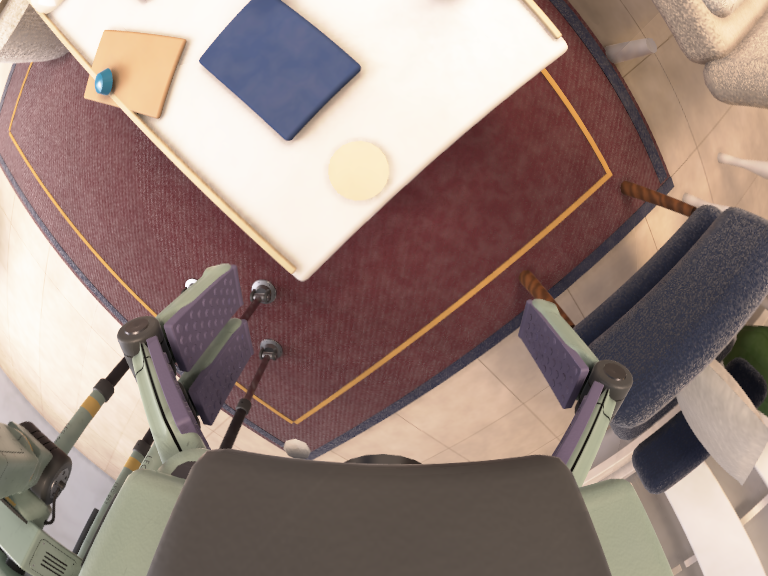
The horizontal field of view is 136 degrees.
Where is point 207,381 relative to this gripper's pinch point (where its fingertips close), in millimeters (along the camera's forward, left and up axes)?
(-34, 62, -21)

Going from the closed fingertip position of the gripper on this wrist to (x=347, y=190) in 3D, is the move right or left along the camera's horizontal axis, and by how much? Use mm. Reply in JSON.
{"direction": "left", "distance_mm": 60}

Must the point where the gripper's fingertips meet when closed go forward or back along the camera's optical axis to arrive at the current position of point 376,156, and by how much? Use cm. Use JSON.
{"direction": "forward", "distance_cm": 35.5}

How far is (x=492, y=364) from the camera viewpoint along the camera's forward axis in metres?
1.245

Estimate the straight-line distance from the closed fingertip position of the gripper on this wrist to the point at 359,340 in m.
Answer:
1.063

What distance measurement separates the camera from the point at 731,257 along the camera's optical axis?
1.172 feet

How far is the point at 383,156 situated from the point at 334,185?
0.093m

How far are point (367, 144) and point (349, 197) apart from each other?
9.3 centimetres

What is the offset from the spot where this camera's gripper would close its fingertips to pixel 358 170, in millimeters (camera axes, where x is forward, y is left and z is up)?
(366, 41, 202)

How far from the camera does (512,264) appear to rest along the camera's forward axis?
103.7 centimetres

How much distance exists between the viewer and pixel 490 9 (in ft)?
1.218

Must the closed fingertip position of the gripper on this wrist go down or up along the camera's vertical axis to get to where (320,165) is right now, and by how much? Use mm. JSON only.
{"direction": "up", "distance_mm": 214}

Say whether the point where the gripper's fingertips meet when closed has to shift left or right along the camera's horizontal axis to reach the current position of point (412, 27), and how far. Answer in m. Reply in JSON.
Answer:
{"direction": "right", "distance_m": 0.045}

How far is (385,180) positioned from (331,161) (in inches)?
3.69

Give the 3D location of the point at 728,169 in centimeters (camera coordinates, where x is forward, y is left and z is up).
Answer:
(80.9, -162.0, 55.7)

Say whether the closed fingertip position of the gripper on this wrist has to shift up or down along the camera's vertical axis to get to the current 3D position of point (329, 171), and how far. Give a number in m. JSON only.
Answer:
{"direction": "up", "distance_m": 0.202}

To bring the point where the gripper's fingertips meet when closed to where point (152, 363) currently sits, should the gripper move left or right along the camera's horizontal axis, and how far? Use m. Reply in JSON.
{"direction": "left", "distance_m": 0.057}

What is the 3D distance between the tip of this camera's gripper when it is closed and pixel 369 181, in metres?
0.418

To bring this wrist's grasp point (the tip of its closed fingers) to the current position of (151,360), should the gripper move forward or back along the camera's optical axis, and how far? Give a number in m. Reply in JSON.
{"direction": "back", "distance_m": 0.067}

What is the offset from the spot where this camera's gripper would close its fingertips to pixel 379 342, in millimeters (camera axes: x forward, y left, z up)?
(1046, 17, -190)
